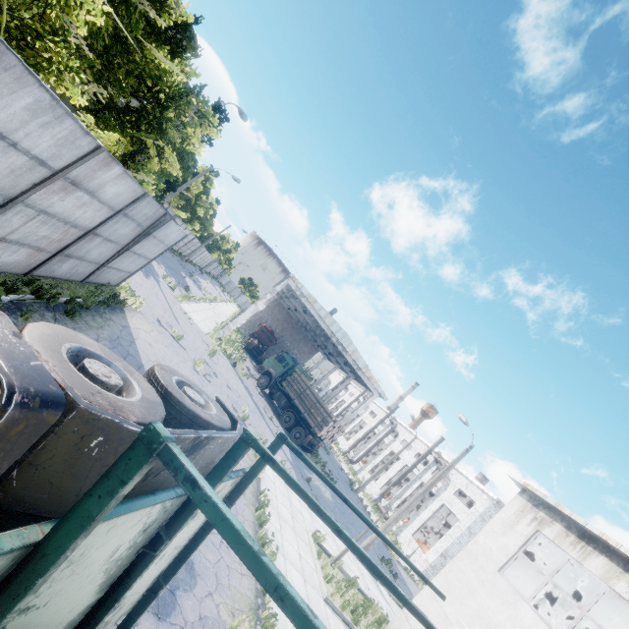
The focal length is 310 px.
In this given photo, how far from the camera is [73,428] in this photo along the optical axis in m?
1.89

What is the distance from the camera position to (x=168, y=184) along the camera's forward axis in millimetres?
14008

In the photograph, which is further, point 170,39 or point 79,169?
point 170,39

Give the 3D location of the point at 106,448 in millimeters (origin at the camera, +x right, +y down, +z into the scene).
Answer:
(-1354, 874, 2049)

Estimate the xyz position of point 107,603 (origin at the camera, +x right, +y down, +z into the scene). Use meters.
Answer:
(-1.71, 2.39, 2.60)

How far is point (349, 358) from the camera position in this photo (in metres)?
28.2

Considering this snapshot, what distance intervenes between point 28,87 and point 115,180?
3.16 metres

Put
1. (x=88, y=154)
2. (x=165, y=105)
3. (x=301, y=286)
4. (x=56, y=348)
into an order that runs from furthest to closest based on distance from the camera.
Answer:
(x=301, y=286) > (x=165, y=105) > (x=88, y=154) > (x=56, y=348)

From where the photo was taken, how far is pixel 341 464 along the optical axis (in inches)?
1620

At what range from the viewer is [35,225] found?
673cm

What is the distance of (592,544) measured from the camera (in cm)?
1002

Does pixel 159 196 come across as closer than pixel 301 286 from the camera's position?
Yes

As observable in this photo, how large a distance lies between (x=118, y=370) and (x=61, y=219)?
20.8ft

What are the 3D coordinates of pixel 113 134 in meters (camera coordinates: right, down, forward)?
(-6.88, -6.18, 10.77)

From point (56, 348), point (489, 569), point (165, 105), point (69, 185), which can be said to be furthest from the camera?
point (489, 569)

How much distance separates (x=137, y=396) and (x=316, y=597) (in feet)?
35.5

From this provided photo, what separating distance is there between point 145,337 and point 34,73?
973 cm

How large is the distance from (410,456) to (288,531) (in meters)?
39.8

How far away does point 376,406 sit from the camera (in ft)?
207

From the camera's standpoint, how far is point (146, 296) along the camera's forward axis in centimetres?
1677

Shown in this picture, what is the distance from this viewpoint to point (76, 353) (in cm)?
269

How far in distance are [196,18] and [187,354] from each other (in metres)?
13.8
